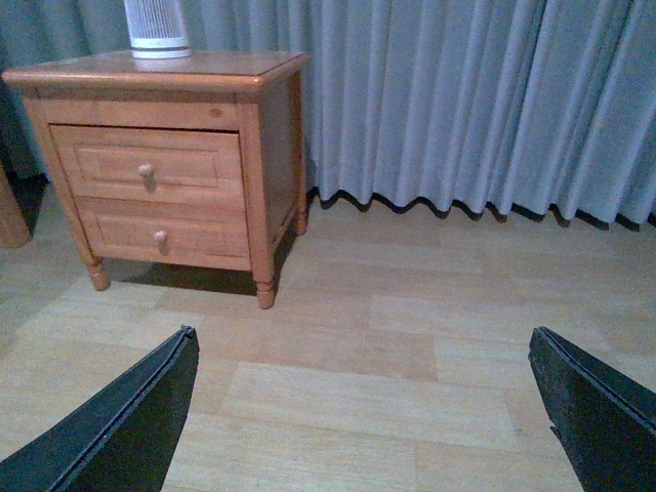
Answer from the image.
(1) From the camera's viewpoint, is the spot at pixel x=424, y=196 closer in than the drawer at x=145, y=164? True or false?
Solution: False
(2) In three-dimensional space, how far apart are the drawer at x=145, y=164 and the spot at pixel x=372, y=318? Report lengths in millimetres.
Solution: 567
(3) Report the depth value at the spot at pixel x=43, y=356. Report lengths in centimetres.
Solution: 80.0
